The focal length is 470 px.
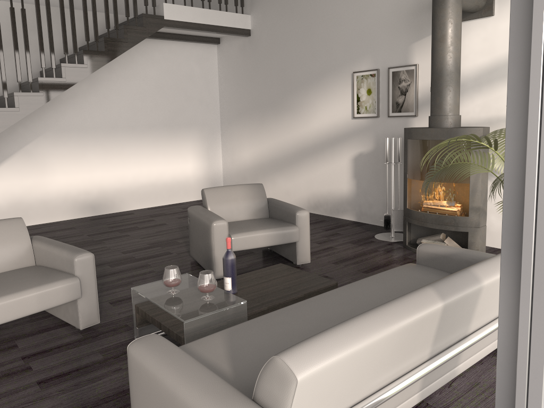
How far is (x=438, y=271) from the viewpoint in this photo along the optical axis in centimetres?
288

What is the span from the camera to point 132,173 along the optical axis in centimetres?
746

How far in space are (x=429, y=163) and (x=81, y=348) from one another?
331 cm

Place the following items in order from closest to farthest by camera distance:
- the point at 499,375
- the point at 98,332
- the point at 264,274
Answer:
the point at 499,375 < the point at 98,332 < the point at 264,274

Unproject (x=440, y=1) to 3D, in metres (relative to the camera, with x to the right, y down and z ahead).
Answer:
(1.52, -1.67, 4.27)

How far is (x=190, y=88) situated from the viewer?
26.2ft

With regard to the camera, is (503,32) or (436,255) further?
(503,32)

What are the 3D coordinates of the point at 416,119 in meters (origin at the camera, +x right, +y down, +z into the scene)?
(1.64, -0.75, 5.34)

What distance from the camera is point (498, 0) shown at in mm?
4504

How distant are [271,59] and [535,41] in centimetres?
614

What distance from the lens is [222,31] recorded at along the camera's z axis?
23.4ft

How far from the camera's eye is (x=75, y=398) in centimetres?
238

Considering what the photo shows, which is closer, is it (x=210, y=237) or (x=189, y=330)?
(x=189, y=330)

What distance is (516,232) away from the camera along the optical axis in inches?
54.8

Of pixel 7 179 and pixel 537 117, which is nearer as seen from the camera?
pixel 537 117

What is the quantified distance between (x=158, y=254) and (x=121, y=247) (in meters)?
0.60

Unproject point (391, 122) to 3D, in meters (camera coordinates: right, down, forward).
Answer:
(1.42, -0.75, 5.60)

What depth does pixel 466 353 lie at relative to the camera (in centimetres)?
211

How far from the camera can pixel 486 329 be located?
2.08 meters

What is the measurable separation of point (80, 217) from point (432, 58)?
5336mm

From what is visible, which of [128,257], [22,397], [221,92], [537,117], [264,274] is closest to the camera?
[537,117]

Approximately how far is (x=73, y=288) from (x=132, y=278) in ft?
4.06

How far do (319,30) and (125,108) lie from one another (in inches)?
125
